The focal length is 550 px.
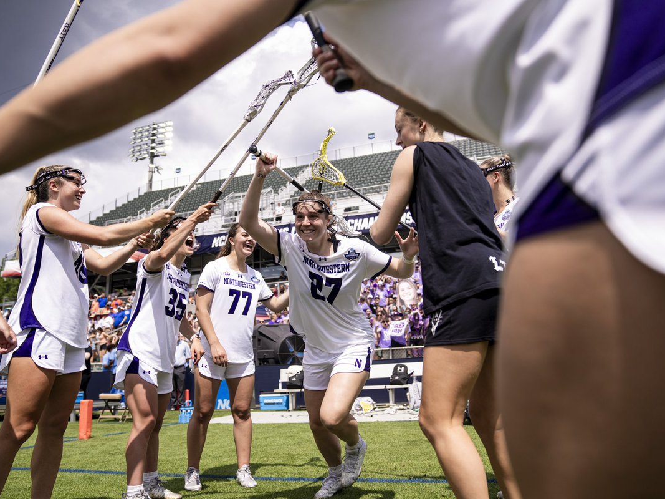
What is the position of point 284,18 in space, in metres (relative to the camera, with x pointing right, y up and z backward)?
(-0.07, 0.32, -0.76)

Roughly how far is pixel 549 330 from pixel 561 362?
36mm

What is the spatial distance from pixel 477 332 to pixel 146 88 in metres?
2.22

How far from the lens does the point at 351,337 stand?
496cm

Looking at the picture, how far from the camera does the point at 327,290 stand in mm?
4945

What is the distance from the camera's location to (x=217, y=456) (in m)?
7.31

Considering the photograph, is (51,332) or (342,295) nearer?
(51,332)

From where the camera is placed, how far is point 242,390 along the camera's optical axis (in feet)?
19.9

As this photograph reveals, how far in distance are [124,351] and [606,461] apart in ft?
16.3

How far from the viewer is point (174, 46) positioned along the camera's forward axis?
0.68 meters

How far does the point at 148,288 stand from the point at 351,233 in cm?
280

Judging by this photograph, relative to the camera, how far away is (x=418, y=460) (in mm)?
6092

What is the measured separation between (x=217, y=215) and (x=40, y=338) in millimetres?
31290

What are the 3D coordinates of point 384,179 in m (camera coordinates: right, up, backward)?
(3.21, 4.30, -33.59)

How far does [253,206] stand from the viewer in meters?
4.60

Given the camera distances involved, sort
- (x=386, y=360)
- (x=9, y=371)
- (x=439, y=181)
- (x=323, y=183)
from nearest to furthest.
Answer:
(x=439, y=181) → (x=9, y=371) → (x=386, y=360) → (x=323, y=183)

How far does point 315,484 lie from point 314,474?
533 millimetres

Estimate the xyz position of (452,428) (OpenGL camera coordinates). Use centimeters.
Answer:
(56, -84, -257)

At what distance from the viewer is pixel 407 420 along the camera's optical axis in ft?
34.7

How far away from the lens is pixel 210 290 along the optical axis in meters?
6.20

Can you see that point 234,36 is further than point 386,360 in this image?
No

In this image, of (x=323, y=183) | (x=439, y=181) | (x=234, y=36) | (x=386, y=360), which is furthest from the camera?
(x=323, y=183)

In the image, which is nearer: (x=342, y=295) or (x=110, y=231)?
(x=110, y=231)
